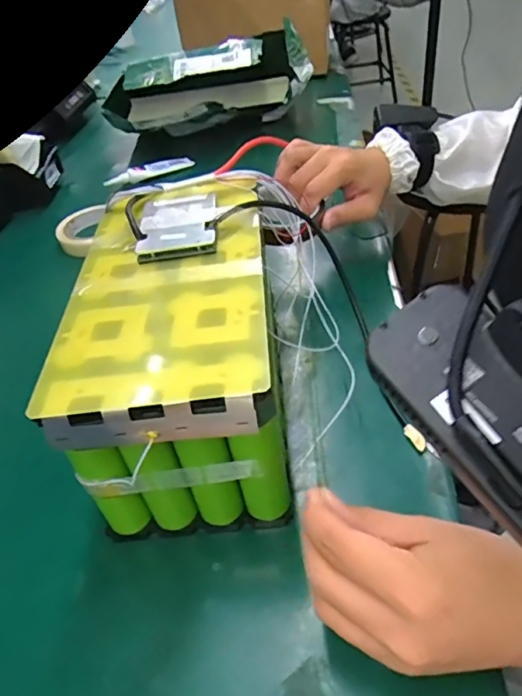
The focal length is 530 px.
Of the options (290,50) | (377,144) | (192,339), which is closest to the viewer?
(192,339)

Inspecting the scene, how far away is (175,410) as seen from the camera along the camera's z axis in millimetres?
293

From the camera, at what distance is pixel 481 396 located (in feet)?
0.645

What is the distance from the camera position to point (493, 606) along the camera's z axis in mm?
247

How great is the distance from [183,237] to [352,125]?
0.608 metres

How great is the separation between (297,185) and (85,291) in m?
0.271

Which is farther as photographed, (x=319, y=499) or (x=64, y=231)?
(x=64, y=231)

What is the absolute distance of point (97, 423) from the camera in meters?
0.295

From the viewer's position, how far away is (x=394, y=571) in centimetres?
24.7

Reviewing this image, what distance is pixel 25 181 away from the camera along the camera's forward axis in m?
0.771

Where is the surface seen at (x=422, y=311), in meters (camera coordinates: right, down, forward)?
(0.065, -0.015, 0.213)

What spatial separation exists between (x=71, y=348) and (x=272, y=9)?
0.908 meters

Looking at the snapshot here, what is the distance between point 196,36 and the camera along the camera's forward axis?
103.4 centimetres

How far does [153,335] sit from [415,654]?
0.729ft

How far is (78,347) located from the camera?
0.333 m

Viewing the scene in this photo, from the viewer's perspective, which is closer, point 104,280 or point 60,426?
point 60,426

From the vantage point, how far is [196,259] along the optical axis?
390mm

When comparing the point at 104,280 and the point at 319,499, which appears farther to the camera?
the point at 104,280

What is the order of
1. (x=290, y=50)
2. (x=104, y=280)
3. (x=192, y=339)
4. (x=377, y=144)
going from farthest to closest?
(x=290, y=50) > (x=377, y=144) > (x=104, y=280) > (x=192, y=339)

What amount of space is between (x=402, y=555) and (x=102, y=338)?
21.7 cm

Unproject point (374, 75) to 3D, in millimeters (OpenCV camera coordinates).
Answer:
(559, -1338, 2599)

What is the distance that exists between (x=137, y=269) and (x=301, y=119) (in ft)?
2.339

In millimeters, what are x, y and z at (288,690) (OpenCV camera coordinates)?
(16, 198, 306)
